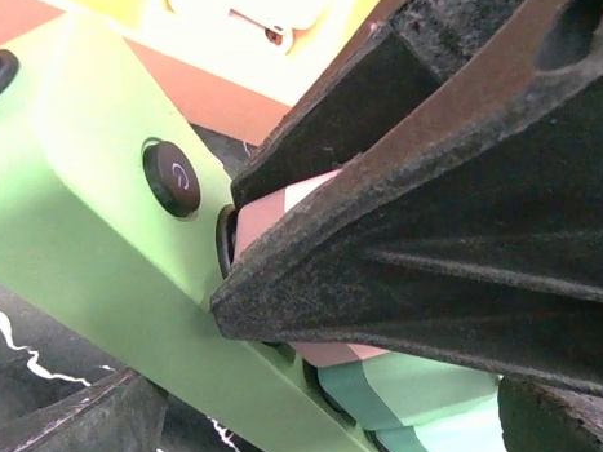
To keep clear of the green socket strip at (x=30, y=196), should the operator jog the gripper to the right or left, as seen in the camera image?
right

With x increasing rightward, is the step dx from the green socket strip at (x=30, y=196) to the image centre positive?
yes

